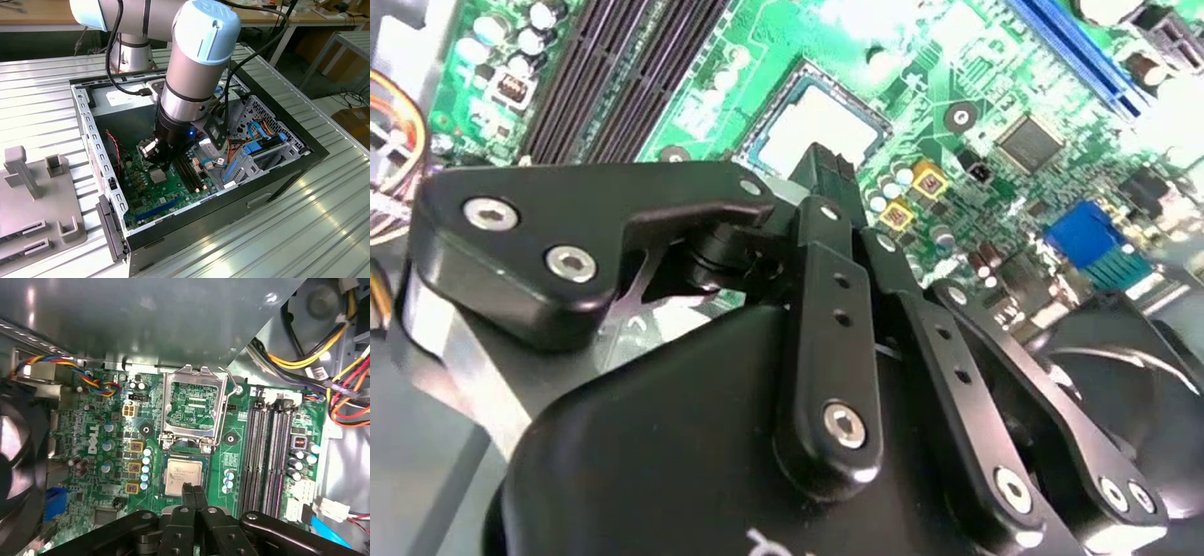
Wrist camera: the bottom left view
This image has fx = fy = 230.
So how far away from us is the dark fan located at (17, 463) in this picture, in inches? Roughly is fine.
Roughly 6 in
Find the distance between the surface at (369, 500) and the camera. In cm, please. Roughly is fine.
Roughly 22 cm
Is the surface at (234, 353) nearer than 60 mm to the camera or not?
No
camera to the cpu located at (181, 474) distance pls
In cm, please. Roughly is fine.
Roughly 20 cm
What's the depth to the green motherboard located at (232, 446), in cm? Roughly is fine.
Roughly 20 cm
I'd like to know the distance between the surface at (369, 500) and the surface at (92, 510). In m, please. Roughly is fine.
Roughly 0.26 m
